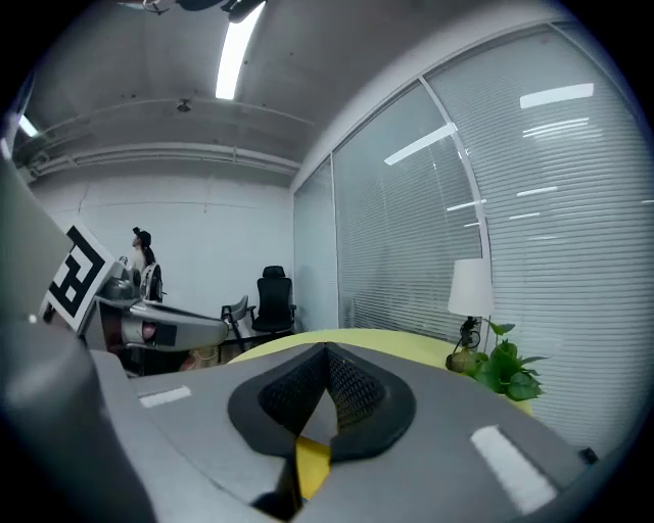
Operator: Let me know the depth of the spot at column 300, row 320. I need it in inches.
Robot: 83.3
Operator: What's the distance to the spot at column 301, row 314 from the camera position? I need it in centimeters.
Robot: 208.2
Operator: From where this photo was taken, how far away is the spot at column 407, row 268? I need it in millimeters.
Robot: 837
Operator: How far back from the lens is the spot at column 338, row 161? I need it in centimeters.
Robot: 139.4
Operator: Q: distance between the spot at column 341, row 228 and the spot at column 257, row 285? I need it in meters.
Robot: 1.589
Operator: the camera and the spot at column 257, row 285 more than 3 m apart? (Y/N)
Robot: N
